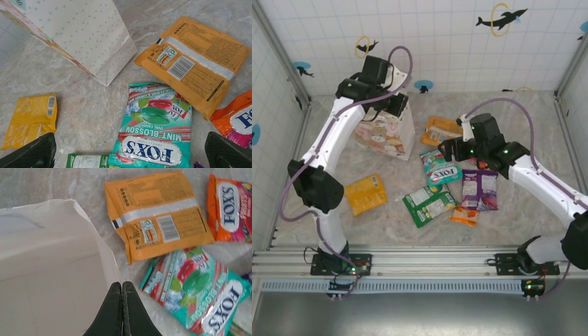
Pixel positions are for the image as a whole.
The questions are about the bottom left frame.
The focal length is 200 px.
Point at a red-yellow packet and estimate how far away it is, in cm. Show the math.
Position in the image: (242, 210)
Opposite edges: (242, 241), (248, 183)
Size in the image = sqrt((248 - 242)^2 + (241 - 183)^2) = 58 px
True size ≈ 11.7 cm
Depth = focal length * true size / size in the image = 200 * 11.7 / 58 = 40.3 cm
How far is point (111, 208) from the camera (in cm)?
35.1
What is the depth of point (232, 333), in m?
0.321
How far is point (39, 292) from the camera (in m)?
0.331
